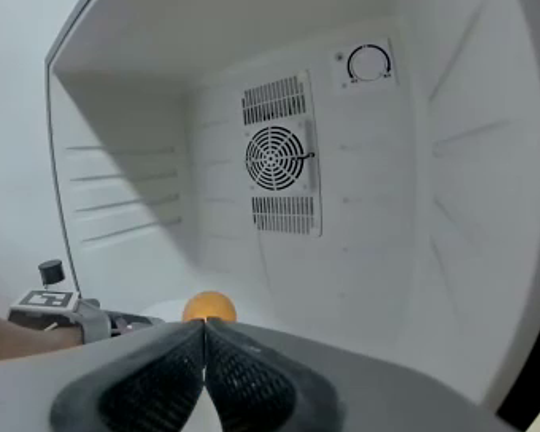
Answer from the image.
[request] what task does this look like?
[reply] Handling a round orange object at a fridge
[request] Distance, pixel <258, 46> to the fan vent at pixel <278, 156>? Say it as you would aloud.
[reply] thirteen centimetres
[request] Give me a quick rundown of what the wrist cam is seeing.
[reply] The camera looks into a white, mostly empty compartment that looks like a fridge interior, with ridged side walls, a round vent grille between slotted panels, and a dial on the back wall. Dark gripper fingers are at the bottom, with a round orange object just past their tips. At the left there's part of a hand or arm next to a device with a black-and-white marker on it.
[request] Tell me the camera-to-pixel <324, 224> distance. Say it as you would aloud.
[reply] twenty-nine centimetres
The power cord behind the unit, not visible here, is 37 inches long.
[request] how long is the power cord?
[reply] 37 inches
